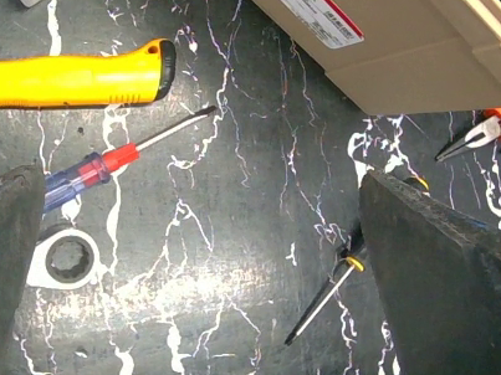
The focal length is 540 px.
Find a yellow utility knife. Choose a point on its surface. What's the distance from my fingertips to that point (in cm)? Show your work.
Where the fingertips would meet: pixel (199, 179), depth ≈ 14.9 cm
Yellow utility knife: pixel (65, 80), depth ≈ 31.7 cm
Forward = object depth - fingertip depth = 31.7 - 14.9 = 16.8 cm
Right of the fingertips ≈ -8.2 cm
Down from the fingertips ≈ -3.9 cm
Distance = √(forward² + right² + down²) = √(16.8² + (-8.2)² + (-3.9)²) = 19.1 cm
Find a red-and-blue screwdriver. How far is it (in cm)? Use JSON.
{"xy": [87, 175], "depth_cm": 32.0}
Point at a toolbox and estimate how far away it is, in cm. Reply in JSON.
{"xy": [468, 4], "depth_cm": 23.6}
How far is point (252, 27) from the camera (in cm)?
38.9
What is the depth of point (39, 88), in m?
0.31
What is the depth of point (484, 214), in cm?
45.7
